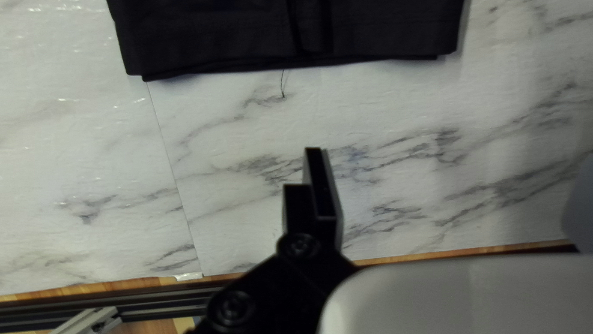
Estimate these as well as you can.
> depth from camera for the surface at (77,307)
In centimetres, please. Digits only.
38.3
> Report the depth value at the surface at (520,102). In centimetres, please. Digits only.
31.1
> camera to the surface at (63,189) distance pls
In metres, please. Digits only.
0.333
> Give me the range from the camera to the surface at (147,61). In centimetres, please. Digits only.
27.0
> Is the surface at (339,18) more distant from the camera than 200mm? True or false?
true
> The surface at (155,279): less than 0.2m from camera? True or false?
false
